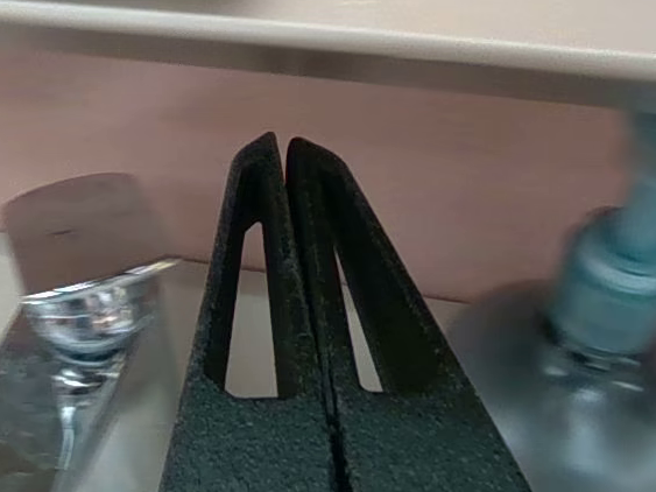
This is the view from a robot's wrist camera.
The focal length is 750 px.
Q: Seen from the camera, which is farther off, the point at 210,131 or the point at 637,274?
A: The point at 210,131
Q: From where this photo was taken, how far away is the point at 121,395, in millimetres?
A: 231 mm
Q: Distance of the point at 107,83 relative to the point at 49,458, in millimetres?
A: 125 mm
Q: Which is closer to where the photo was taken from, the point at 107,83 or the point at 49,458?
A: The point at 49,458
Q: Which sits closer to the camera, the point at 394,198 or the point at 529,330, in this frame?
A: The point at 529,330
